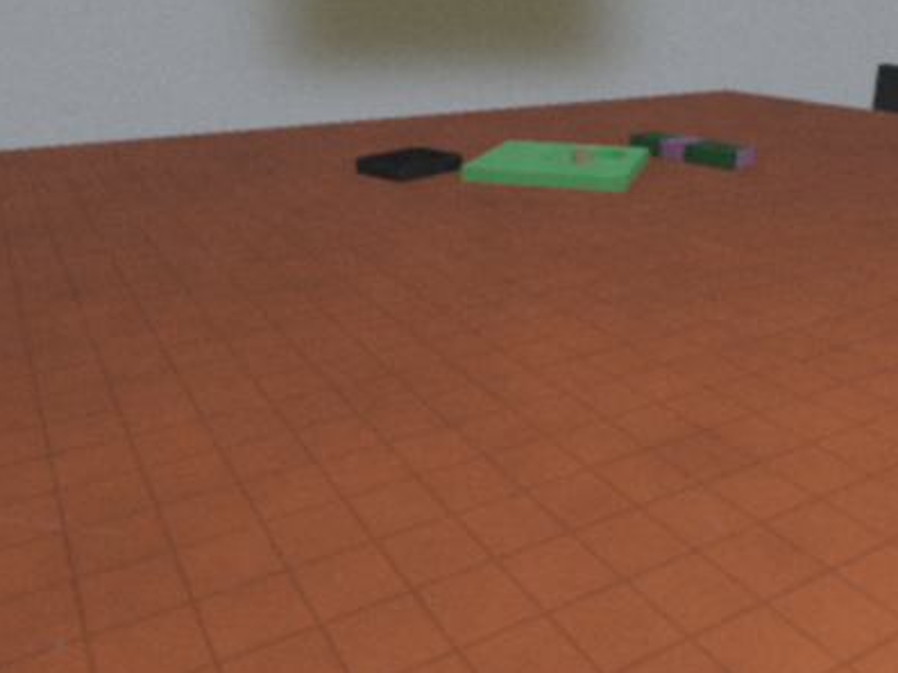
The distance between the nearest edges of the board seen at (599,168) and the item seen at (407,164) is 0.6 inches.
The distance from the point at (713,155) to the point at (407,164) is 10.6 inches.
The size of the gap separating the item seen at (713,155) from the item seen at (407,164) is 6.8 inches.
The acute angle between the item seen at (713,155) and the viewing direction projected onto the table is 36 deg.
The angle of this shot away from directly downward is 67 deg.
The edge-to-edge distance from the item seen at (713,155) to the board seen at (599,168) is 0.7 inches.
